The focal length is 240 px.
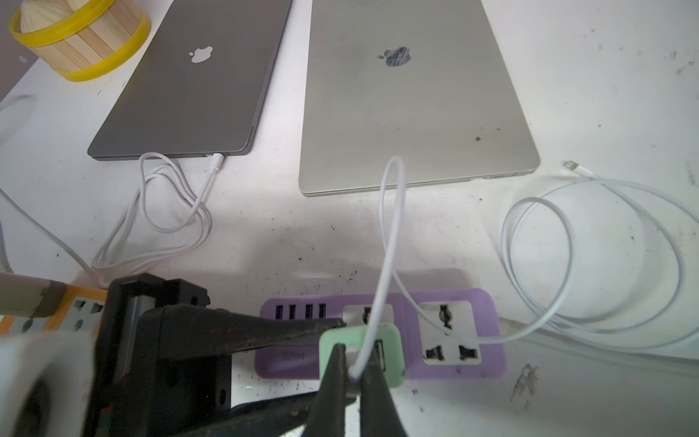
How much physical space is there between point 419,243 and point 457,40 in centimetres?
22.6

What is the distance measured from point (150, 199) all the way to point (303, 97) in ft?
0.668

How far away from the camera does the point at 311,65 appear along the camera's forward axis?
0.299 m

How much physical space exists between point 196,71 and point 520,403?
18.34 inches

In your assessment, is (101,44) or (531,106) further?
(101,44)

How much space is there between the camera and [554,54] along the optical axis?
264mm

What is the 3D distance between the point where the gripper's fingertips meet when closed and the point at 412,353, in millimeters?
71

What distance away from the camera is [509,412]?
158 millimetres

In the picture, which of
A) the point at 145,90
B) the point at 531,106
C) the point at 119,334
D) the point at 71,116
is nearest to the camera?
the point at 119,334

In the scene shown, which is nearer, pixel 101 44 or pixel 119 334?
pixel 119 334

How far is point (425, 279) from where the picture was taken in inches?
7.75

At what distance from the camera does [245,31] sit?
34.8cm

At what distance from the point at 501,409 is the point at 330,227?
17.2cm

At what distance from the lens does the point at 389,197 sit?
0.228 meters

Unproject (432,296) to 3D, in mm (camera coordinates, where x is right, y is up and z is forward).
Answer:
(54, -48, 160)

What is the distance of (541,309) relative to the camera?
0.177 meters

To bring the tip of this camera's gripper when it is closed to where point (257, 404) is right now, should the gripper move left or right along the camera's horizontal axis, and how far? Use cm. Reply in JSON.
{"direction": "left", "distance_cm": 4.2}

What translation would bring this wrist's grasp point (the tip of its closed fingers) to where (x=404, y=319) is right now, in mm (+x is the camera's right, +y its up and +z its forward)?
(35, -10, 61)

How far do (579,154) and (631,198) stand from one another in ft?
0.158

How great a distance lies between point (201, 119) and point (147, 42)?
0.245m

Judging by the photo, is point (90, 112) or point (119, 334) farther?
point (90, 112)

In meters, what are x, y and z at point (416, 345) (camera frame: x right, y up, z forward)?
(0.041, -0.074, 0.150)

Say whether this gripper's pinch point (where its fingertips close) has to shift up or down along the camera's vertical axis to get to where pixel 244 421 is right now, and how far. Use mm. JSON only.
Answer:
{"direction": "down", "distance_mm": 24}

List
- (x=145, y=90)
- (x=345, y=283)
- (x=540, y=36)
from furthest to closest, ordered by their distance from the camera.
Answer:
(x=145, y=90)
(x=540, y=36)
(x=345, y=283)

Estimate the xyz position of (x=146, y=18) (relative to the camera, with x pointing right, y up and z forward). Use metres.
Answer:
(-0.342, 0.312, 0.412)

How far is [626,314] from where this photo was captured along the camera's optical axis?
6.62 inches

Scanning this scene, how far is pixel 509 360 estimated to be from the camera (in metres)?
0.168
